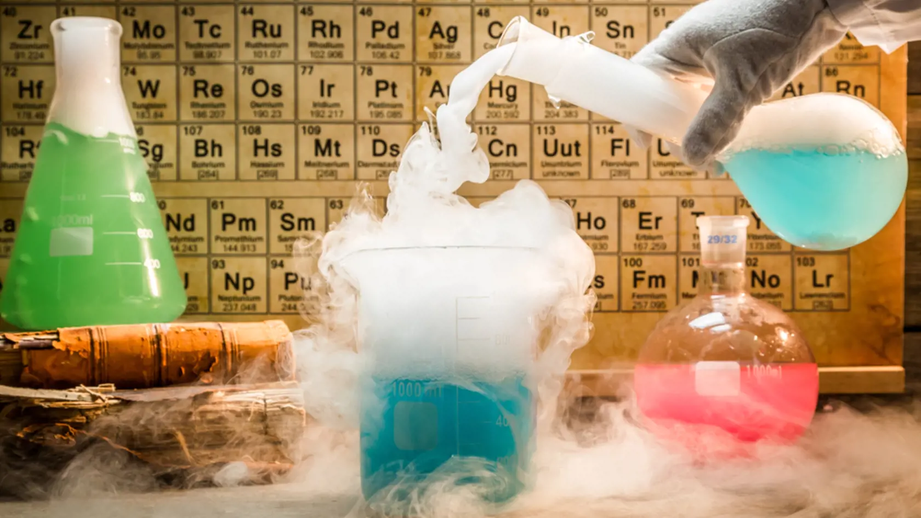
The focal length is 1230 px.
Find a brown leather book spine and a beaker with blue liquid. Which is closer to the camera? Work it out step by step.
Brown leather book spine: pixel (162, 356), depth: about 84.7 cm
Beaker with blue liquid: pixel (448, 368), depth: about 72.3 cm
Compare the depths: 72.3 < 84.7
Closer: beaker with blue liquid
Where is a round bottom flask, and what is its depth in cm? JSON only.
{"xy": [725, 358], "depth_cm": 88.0}
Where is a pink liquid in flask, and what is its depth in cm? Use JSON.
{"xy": [728, 400], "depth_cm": 87.4}
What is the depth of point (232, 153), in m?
1.064
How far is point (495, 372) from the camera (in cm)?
73.0
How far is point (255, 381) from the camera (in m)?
0.869
